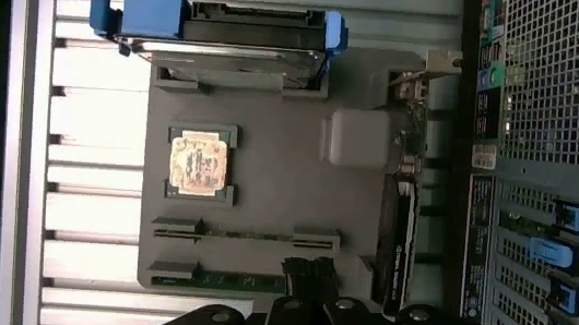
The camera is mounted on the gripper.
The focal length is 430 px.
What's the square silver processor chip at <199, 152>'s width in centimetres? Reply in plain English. Close to 4.3 centimeters.
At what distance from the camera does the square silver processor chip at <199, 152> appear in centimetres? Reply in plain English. Its depth is about 33.2 centimeters.
